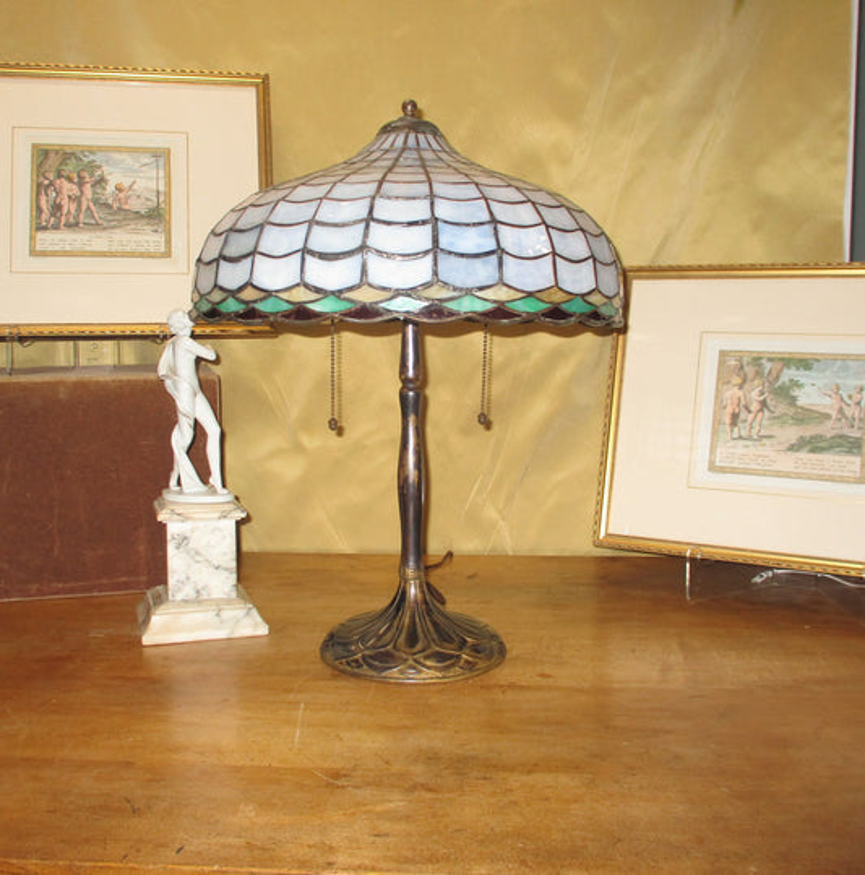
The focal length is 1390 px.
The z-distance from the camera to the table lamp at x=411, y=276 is 45 in.
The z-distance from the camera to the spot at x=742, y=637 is 57 in.
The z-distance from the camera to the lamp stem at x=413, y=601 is 54 in.
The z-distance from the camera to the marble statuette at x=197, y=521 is 57 in.
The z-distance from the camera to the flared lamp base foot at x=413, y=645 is 53 in.
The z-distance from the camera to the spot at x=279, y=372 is 68 in.
